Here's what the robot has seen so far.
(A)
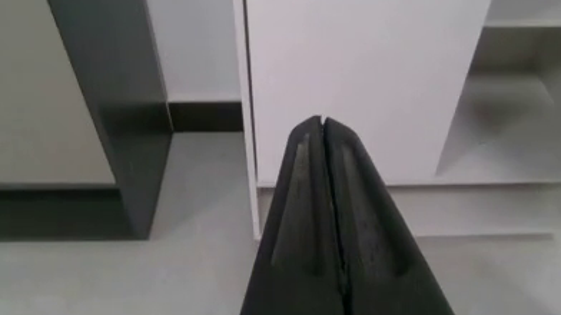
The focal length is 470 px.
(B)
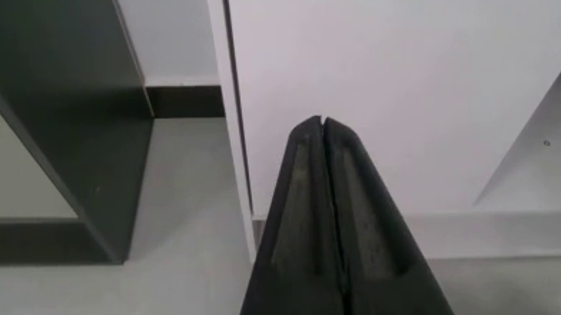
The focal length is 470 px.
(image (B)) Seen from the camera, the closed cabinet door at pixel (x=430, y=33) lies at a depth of 296 mm.
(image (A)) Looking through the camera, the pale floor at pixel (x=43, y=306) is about 632 mm away.
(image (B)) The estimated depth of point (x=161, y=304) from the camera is 572 mm.
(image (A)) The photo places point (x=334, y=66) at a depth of 480 mm.
